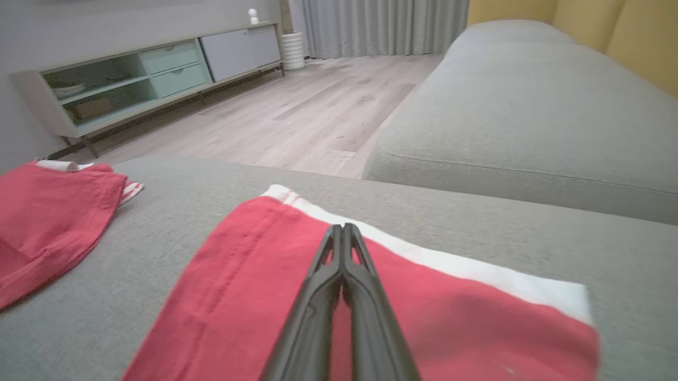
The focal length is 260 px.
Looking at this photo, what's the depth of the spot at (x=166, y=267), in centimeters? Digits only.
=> 20.6
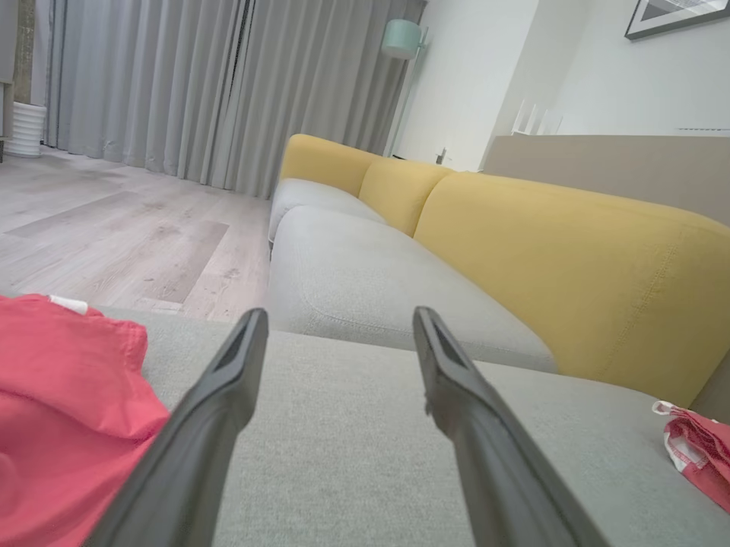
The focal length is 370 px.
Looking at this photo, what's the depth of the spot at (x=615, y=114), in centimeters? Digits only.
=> 149.6
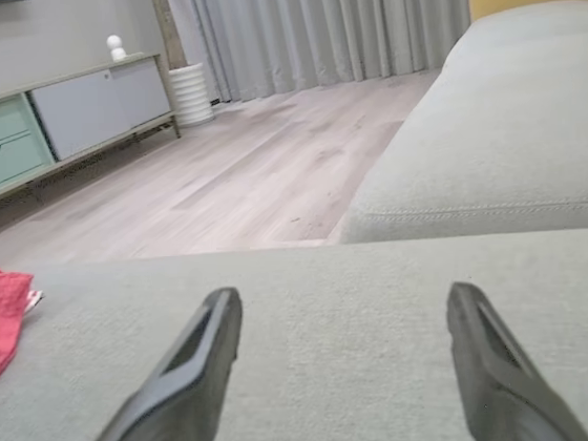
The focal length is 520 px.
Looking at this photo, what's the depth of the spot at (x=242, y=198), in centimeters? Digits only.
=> 186.2
